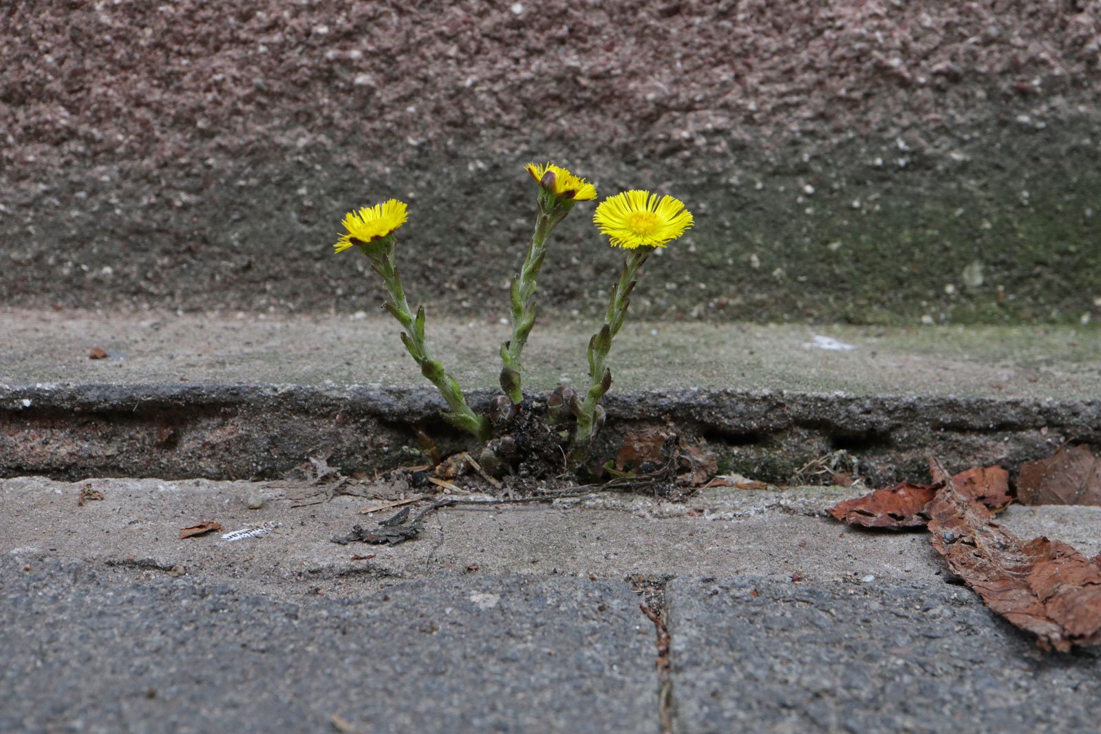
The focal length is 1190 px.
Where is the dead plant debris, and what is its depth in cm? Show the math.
Pixel: (918, 500)
Edges: (835, 517), (1009, 482)
Apparent size = sqrt((1009 - 835)^2 + (517 - 482)^2) = 177 px
Real size: about 4.5 cm
Distance = focal length * real size / apparent size = 1190 * 4.5 / 177 = 30.3 cm
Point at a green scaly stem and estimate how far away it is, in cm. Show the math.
Pixel: (528, 293)
Edges: (506, 392), (550, 192)
Apparent size = sqrt((550 - 506)^2 + (392 - 192)^2) = 205 px
Real size: about 5.2 cm
Distance = focal length * real size / apparent size = 1190 * 5.2 / 205 = 30.2 cm
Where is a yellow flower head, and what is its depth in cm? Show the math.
Pixel: (641, 219)
Edges: (592, 219), (691, 220)
Apparent size = sqrt((691 - 592)^2 + (220 - 219)^2) = 99 px
Real size: about 2.4 cm
Distance = focal length * real size / apparent size = 1190 * 2.4 / 99 = 28.8 cm
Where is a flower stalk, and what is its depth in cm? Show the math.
Pixel: (638, 240)
Edges: (575, 462), (649, 194)
Apparent size = sqrt((649 - 575)^2 + (462 - 194)^2) = 278 px
Real size: about 6.8 cm
Distance = focal length * real size / apparent size = 1190 * 6.8 / 278 = 29.1 cm
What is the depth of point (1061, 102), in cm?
38.9
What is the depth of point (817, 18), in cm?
39.0
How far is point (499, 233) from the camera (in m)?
0.403
